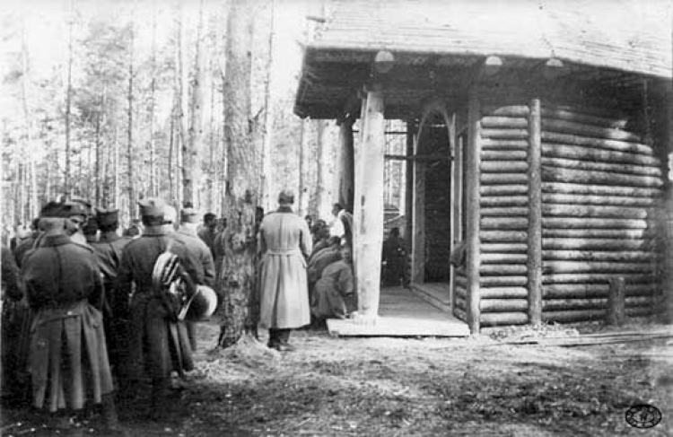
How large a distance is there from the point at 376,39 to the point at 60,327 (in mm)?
6130

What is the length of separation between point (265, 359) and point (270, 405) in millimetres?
1622

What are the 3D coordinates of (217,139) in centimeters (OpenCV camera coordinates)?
(-895, -594, 4472)

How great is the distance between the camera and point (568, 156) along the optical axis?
10.0 meters

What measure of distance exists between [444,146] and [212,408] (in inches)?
407

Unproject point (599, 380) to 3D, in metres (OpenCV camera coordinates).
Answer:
(2.95, 1.82, 6.65)

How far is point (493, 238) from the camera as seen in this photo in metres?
9.63

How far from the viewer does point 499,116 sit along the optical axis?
9.74 m

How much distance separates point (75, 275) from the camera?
15.9ft

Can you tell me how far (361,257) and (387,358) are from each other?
229cm

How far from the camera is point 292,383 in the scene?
675 centimetres

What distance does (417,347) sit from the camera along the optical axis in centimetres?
869

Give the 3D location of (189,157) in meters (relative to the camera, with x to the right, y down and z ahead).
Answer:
(-4.29, -1.78, 17.38)

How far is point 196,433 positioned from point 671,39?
10.9m

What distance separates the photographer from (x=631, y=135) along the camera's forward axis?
10.8m

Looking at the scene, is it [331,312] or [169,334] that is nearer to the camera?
[169,334]

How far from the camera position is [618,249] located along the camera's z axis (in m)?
10.4

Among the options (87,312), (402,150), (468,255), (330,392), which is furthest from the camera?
(402,150)

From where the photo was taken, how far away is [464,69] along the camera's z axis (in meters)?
9.70

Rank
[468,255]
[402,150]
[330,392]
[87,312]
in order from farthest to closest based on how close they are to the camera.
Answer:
[402,150]
[468,255]
[330,392]
[87,312]

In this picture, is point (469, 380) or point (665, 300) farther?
point (665, 300)

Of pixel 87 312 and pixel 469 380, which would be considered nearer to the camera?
pixel 87 312

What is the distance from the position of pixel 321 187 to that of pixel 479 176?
1169 cm
